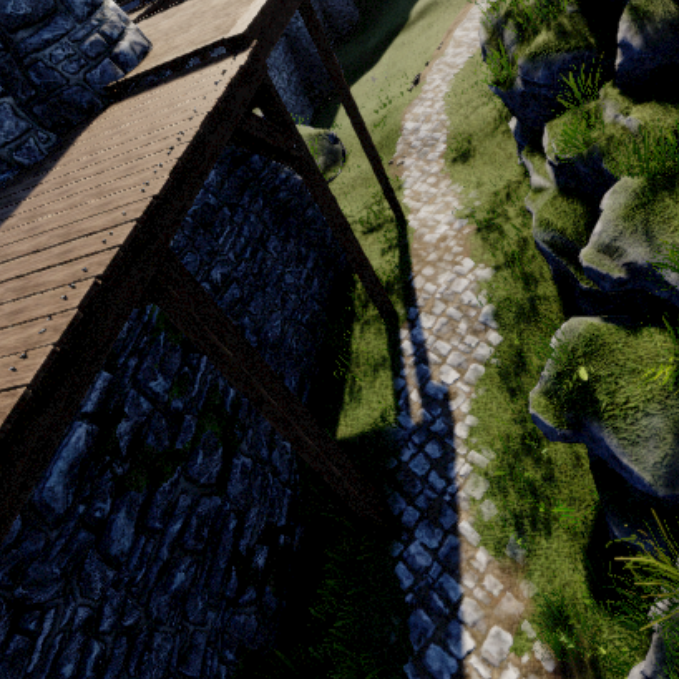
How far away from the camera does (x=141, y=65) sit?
7.95m

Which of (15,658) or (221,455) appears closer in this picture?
(15,658)

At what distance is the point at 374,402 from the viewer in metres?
9.81

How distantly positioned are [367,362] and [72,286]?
6.78 m

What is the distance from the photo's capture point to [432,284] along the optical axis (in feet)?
34.8

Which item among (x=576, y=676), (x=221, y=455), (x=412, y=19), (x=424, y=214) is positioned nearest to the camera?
(x=576, y=676)

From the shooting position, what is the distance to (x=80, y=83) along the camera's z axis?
297 inches

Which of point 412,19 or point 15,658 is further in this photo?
point 412,19

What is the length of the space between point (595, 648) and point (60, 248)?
684 centimetres

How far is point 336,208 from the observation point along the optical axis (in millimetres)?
8660

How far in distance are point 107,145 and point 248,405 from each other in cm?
433

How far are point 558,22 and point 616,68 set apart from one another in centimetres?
206

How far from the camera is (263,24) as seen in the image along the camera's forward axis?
734 centimetres

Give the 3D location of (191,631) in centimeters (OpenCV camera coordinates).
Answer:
(-167, 336, 693)

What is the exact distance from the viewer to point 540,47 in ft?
27.4

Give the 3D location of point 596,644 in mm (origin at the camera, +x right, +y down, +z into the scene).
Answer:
(2924, 3397, 6142)

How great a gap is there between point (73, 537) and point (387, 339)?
6.06 metres

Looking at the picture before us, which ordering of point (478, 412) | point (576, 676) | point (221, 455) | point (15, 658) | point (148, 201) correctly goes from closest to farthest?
point (148, 201), point (15, 658), point (576, 676), point (221, 455), point (478, 412)

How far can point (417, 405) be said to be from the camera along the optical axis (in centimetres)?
931

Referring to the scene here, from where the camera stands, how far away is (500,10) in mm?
10518

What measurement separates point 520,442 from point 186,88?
267 inches

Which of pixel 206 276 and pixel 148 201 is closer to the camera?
pixel 148 201

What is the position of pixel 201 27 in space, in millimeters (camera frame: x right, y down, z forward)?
(-2201, -5045, 8301)
